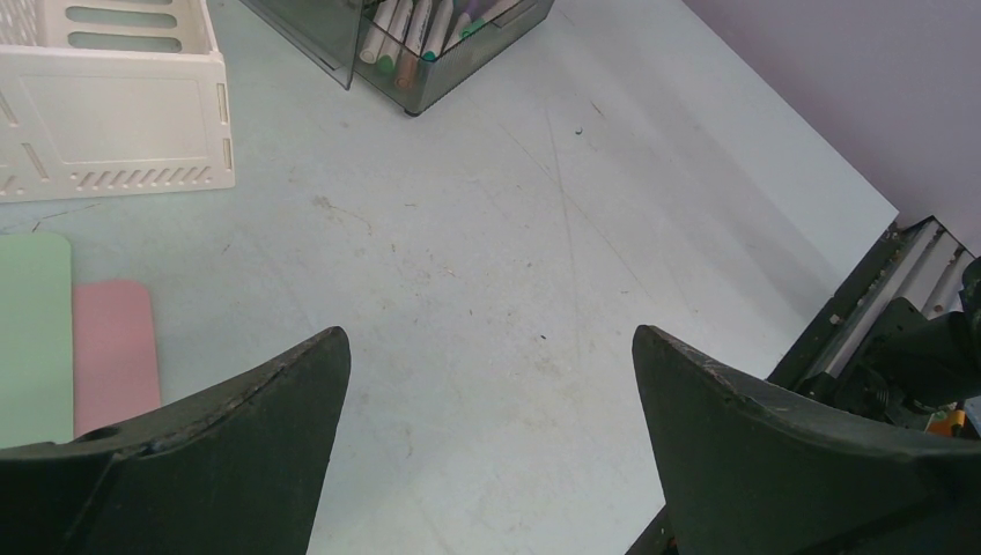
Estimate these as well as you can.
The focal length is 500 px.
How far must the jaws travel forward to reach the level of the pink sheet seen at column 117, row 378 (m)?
0.025 meters.
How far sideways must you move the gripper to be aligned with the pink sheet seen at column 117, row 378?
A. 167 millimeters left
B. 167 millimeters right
A
